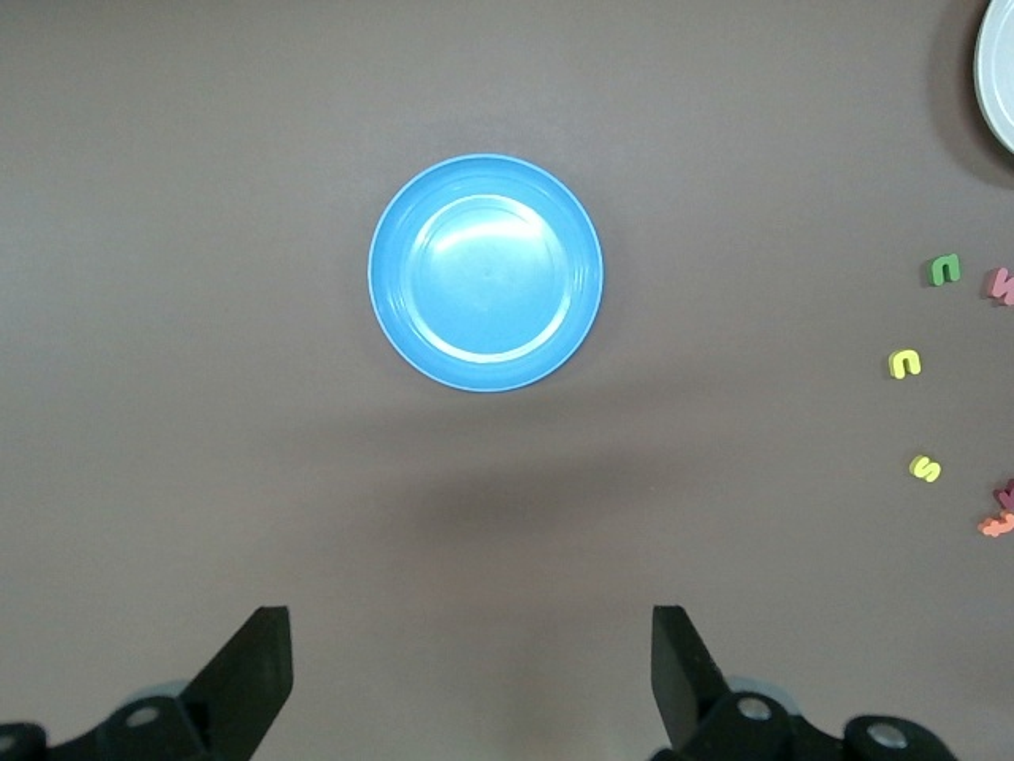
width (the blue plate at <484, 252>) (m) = 0.20
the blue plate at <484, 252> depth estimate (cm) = 53
